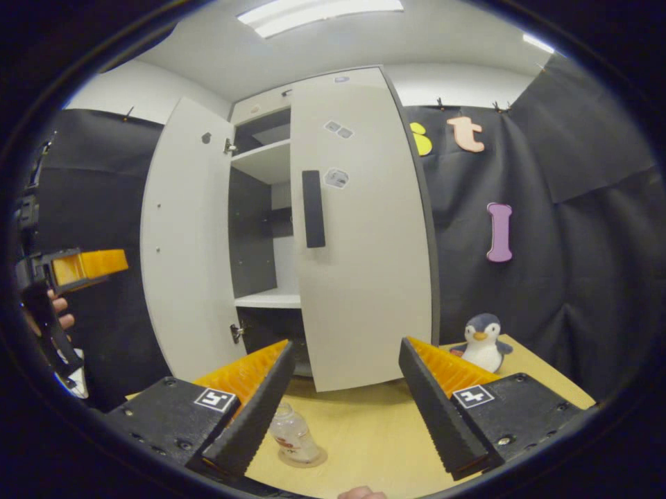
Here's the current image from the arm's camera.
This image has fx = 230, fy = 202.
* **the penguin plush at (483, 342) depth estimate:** 17 inches
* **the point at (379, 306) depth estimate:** 16 inches
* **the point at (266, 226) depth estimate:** 30 inches
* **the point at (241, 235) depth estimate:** 24 inches
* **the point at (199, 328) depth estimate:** 16 inches
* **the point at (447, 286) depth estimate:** 35 inches
